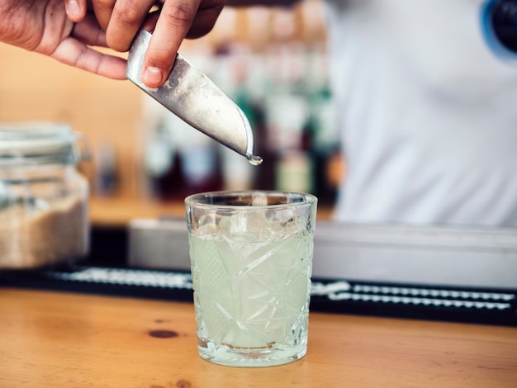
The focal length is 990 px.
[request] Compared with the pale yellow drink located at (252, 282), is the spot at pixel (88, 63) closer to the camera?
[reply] Nope.
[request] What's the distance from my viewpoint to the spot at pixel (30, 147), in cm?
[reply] 83.2 centimetres.
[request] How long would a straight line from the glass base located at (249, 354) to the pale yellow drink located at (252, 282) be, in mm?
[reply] 45 millimetres.
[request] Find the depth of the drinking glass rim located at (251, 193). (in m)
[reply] 0.661 metres.
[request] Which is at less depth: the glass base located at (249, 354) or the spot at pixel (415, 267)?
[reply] The glass base located at (249, 354).
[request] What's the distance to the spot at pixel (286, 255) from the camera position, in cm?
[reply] 62.0 centimetres.
